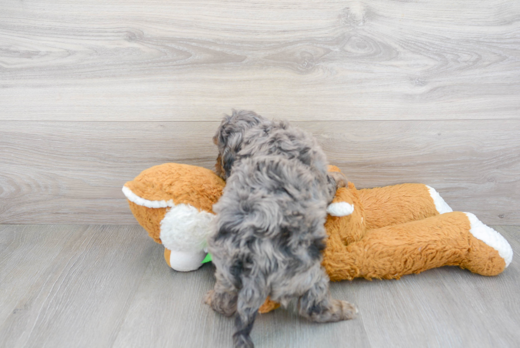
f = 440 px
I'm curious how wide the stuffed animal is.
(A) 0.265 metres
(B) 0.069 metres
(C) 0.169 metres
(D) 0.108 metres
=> C
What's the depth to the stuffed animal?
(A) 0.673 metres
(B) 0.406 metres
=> A
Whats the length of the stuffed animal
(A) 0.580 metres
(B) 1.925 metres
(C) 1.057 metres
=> A
